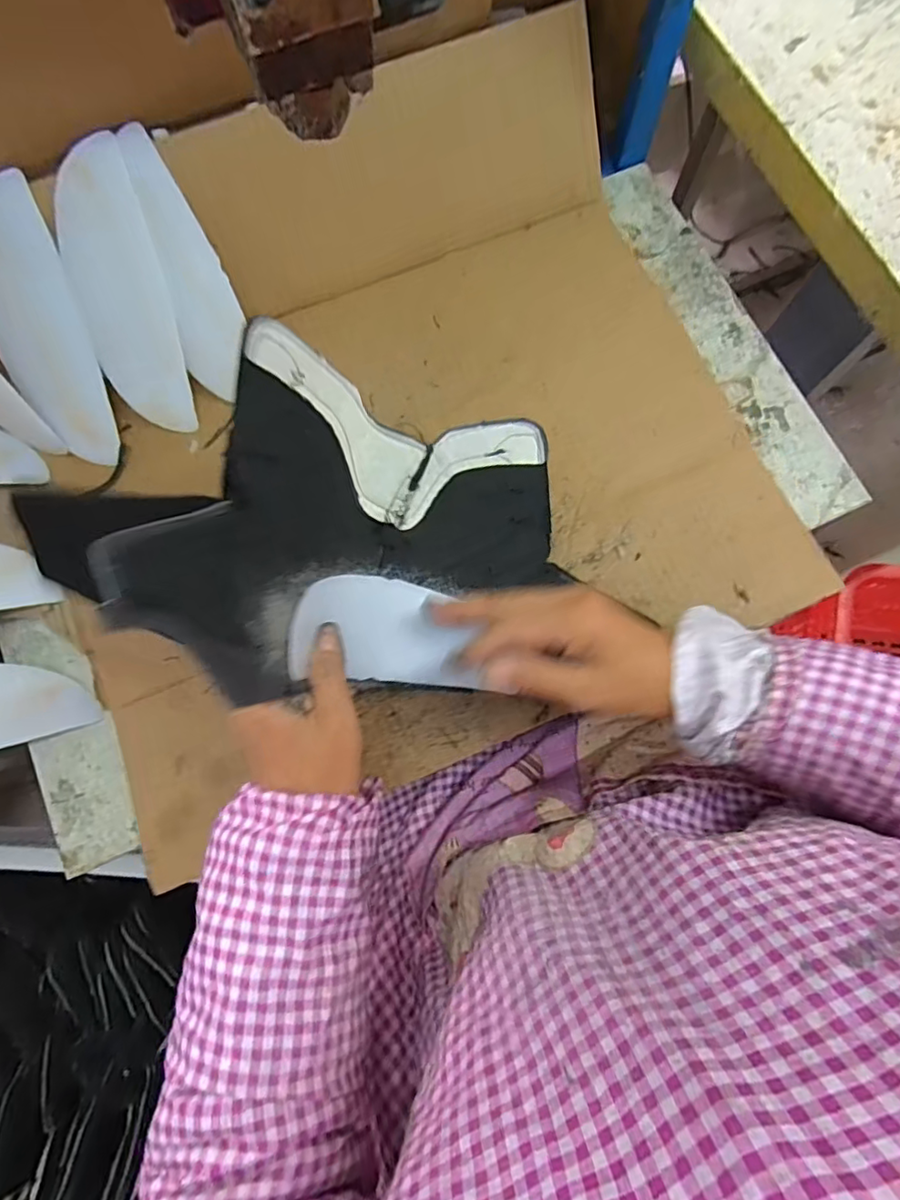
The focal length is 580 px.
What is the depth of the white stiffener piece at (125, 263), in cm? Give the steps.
Edges: (87, 136), (185, 433)
Real size ≈ 23.3 cm
Size in pixels = √((185 − 87)² + (433 − 136)²) = 313 px
Distance = focal length × real size ÷ size in pixels = 580 × 23.3 ÷ 313 = 43.2 cm
